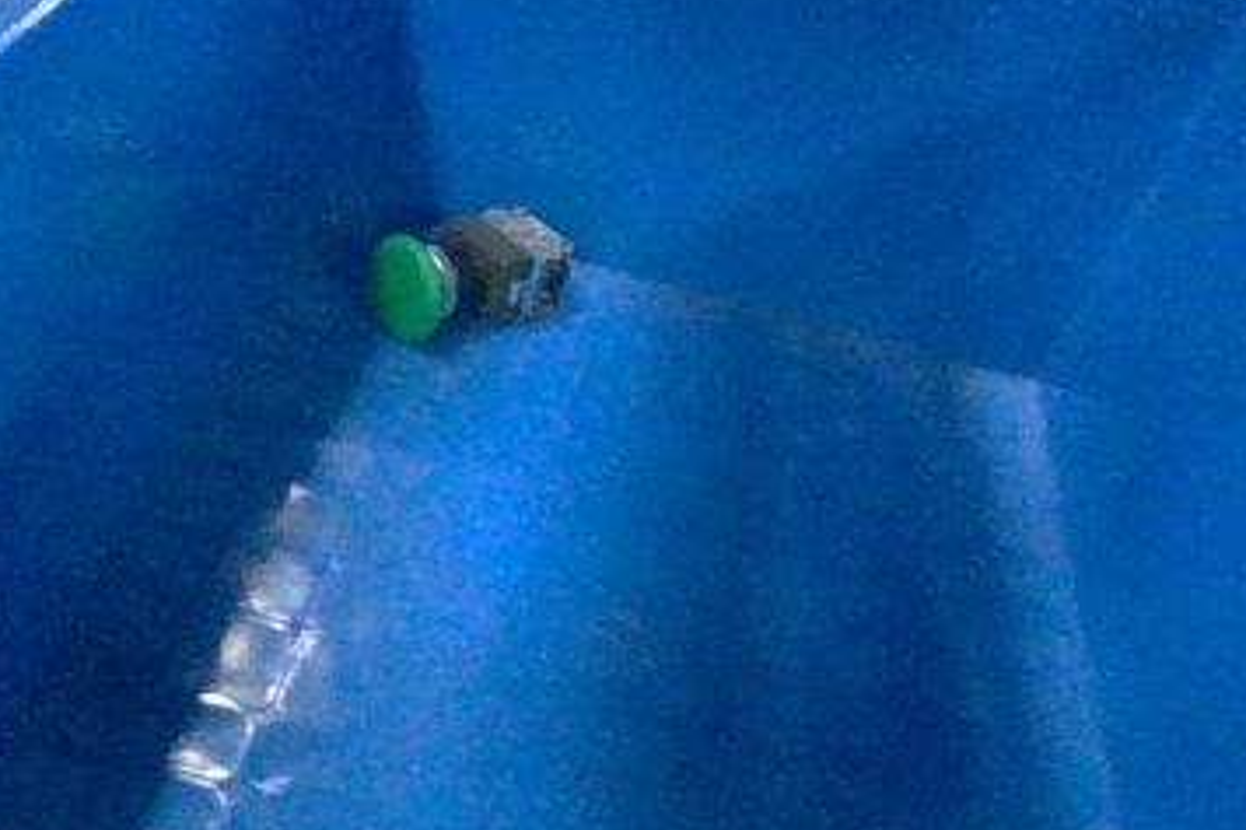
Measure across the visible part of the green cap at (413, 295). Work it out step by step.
Actual size ≈ 3.7 cm
Endpoints: (413, 239), (413, 341)
Apparent size = 341 - 239 = 102 px
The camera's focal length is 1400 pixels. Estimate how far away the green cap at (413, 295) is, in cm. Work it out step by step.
Distance = focal length · actual size / apparent size = 1400 · 3.7 / 102 = 50.8 cm
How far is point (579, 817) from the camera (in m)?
0.39
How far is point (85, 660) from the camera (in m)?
0.39
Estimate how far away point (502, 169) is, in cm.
57.3
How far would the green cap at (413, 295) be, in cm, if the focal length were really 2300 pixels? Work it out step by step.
Distance = focal length · actual size / apparent size = 2300 · 3.7 / 102 = 83.4 cm
